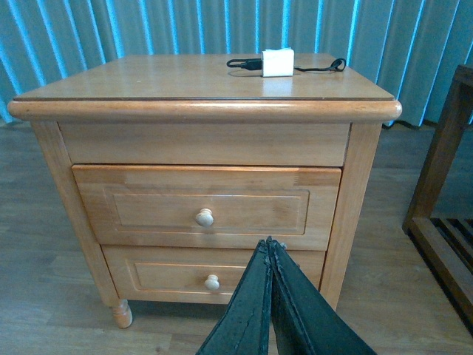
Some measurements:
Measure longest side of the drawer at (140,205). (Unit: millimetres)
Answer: 367 millimetres
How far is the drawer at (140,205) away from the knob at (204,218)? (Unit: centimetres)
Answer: 10.0 centimetres
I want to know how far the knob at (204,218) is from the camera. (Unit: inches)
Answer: 16.4 inches
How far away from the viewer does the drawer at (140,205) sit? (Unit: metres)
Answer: 0.436 metres
